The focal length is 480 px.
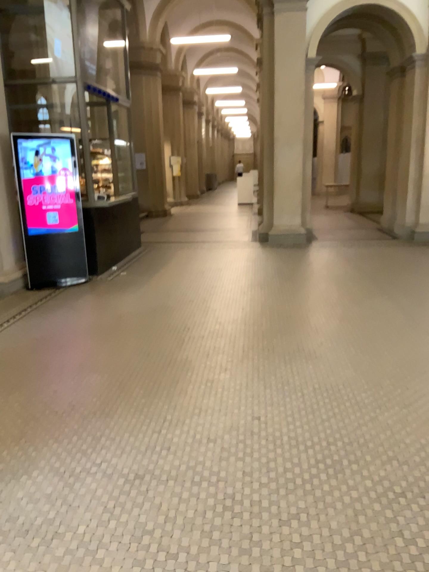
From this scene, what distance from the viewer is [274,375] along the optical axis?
3311 mm

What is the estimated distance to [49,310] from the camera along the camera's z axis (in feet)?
16.3

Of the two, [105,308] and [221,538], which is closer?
[221,538]

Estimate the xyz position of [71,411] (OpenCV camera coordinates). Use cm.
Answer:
(-86, 76, 288)

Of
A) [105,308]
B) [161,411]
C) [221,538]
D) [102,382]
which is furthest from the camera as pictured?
[105,308]

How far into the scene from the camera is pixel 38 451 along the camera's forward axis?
98.4 inches

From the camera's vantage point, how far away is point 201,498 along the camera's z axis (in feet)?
6.91

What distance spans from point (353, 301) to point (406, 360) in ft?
4.67

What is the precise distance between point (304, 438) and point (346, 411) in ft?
1.33

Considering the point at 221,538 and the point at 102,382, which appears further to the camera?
the point at 102,382

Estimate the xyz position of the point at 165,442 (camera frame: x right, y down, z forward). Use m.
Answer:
(-0.26, 0.83, 2.54)

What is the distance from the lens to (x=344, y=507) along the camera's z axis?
2025 millimetres

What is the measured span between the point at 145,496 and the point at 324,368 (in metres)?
1.70

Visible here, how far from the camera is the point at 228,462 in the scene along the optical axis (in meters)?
2.35

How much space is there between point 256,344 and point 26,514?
2217 millimetres

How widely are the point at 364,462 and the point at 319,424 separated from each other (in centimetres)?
38

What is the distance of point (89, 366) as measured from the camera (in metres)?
3.52

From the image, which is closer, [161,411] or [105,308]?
[161,411]

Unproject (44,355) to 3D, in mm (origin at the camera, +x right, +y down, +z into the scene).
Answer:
(-1334, 555, 3756)

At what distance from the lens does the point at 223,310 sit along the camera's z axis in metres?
4.74

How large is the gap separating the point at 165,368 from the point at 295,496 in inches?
61.7

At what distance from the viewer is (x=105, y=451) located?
247cm

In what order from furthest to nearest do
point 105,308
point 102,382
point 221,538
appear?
1. point 105,308
2. point 102,382
3. point 221,538
